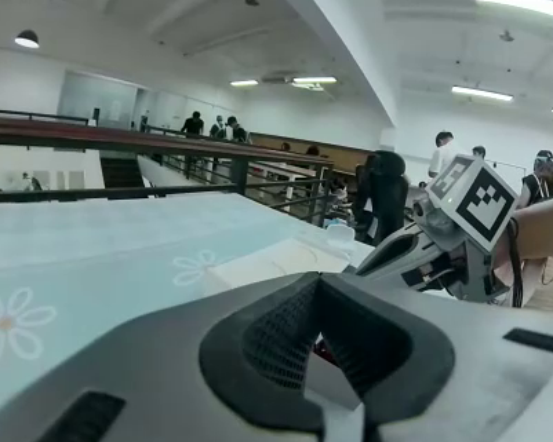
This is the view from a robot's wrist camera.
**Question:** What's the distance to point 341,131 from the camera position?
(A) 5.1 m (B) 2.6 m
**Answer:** (A) 5.1 m

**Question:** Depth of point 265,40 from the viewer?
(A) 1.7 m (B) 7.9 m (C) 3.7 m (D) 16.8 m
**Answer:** (C) 3.7 m

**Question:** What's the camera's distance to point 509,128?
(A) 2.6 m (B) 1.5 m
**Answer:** (A) 2.6 m

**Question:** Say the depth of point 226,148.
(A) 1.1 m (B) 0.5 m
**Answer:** (A) 1.1 m

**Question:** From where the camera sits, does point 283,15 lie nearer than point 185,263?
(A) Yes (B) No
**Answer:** (B) No

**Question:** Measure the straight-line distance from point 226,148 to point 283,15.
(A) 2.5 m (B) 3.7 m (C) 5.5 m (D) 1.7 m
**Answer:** (B) 3.7 m

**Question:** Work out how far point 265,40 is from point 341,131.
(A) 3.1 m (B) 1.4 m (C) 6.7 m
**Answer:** (A) 3.1 m

